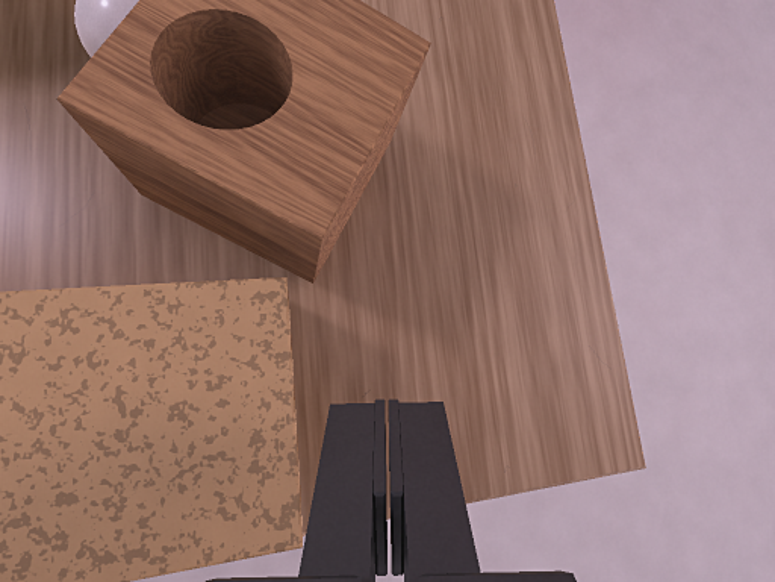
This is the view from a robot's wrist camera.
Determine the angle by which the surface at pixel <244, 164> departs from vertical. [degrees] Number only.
90
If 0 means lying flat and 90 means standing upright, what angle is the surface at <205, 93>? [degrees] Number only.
90
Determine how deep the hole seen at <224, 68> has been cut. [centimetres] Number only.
4.6
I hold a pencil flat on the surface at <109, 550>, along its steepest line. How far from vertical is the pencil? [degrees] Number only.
90
